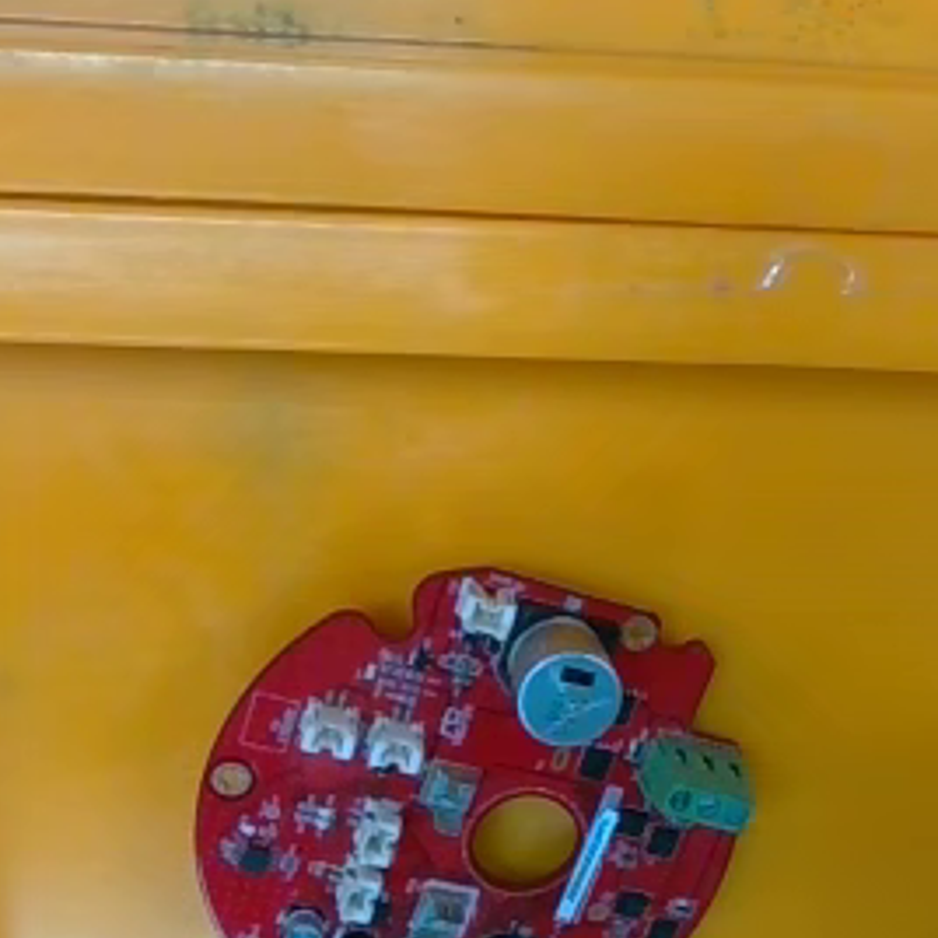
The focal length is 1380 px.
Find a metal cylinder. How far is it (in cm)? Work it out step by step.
Pixel: (561, 684)
Opposite edges: (534, 628), (592, 744)
Span in the image = √((592 - 534)² + (744 - 628)²) = 130 px
True span ≈ 2.0 cm
Depth = focal length × true span / span in the image = 1380 × 2.0 / 130 = 21.2 cm
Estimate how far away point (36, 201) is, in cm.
14.6
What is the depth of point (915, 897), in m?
0.254
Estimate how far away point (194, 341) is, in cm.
15.1
